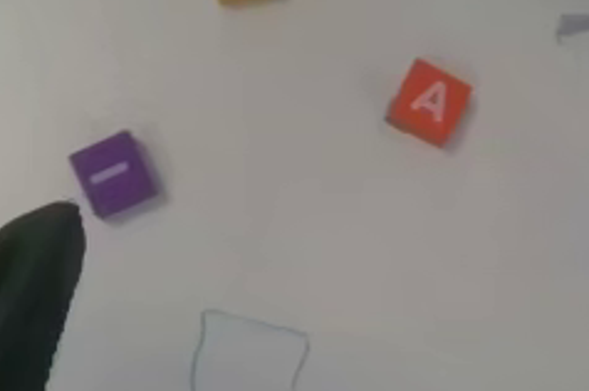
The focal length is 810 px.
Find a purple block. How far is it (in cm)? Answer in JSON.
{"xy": [110, 164], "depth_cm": 35.9}
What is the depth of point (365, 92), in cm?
38.6
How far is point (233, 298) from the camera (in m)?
0.374
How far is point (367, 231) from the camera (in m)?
0.381
